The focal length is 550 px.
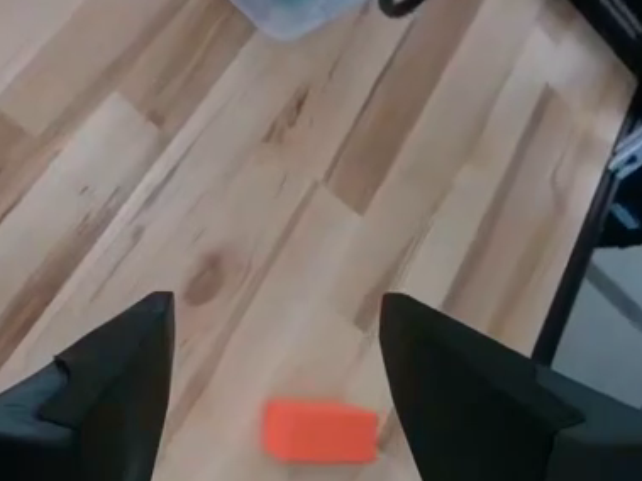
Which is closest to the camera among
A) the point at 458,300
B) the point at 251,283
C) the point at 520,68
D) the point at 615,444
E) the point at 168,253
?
the point at 615,444

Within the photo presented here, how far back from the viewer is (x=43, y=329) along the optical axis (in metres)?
0.264

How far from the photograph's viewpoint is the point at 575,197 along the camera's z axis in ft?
1.625

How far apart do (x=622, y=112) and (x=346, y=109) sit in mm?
305

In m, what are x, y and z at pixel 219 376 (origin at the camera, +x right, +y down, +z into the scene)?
(-0.059, 0.078, 0.312)

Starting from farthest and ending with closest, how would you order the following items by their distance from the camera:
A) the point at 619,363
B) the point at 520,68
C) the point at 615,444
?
the point at 619,363 → the point at 520,68 → the point at 615,444

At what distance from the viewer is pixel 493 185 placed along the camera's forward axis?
0.446 m

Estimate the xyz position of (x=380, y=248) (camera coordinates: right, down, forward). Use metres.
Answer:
(0.038, 0.005, 0.383)

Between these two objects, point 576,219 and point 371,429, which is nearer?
point 371,429

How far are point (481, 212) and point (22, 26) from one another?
0.338 m

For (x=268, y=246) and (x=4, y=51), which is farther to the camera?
(x=268, y=246)

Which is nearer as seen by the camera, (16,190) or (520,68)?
(16,190)

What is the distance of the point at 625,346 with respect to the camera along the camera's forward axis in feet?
6.430

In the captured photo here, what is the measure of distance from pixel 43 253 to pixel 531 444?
26.1 cm

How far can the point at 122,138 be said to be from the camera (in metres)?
0.295

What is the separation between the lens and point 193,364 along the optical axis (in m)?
0.305

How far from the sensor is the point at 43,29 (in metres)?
0.277

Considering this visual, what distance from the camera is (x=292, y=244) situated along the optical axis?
34.7cm

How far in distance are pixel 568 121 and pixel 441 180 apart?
6.27 inches

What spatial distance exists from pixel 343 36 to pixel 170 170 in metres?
0.162

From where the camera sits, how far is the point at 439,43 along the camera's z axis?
432 millimetres

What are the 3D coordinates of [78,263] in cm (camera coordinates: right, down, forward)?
(-12.9, 1.2, 27.6)

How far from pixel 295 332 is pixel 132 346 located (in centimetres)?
26.9
